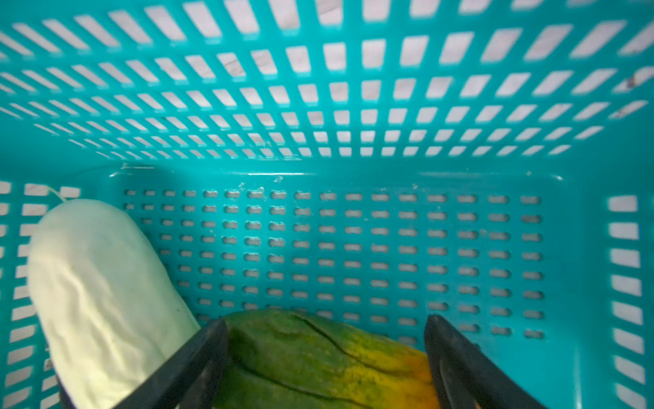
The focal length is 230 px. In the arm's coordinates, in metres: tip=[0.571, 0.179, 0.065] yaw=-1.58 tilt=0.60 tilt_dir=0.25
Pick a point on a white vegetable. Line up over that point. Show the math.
White vegetable: pixel (117, 318)
Spot straight below the gripper: (332, 299)
Error right in the image ≈ -0.093 m
Error up in the image ≈ 0.000 m
Image right, in the arm's axes = (cos(yaw), sin(yaw)) = (cos(-1.58), sin(-1.58)) = (-0.009, -1.000)
Image up, in the arm's axes = (-sin(yaw), cos(yaw)) = (1.000, -0.009)
Move = error right × image right + error up × image up = -0.093 × (-0.009, -1.000) + 0.000 × (1.000, -0.009) = (0.001, 0.093) m
Target = tip + move = (0.571, 0.179) + (0.001, 0.093) = (0.572, 0.272) m
Length of the move = √(0.001² + 0.093²) = 0.093 m
Already lined up (within 0.02 m)? 0.093 ≥ 0.02, so no
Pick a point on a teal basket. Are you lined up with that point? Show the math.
Teal basket: pixel (371, 164)
Spot straight below the gripper: (332, 299)
Error right in the image ≈ 0.023 m
Error up in the image ≈ 0.070 m
Image right, in the arm's axes = (cos(yaw), sin(yaw)) = (cos(-1.58), sin(-1.58)) = (-0.009, -1.000)
Image up, in the arm's axes = (-sin(yaw), cos(yaw)) = (1.000, -0.009)
Move = error right × image right + error up × image up = 0.023 × (-0.009, -1.000) + 0.070 × (1.000, -0.009) = (0.070, -0.024) m
Target = tip + move = (0.571, 0.179) + (0.070, -0.024) = (0.641, 0.155) m
Length of the move = √(0.070² + (-0.024)²) = 0.074 m
Lined up (within 0.02 m)? 0.074 ≥ 0.02, so no
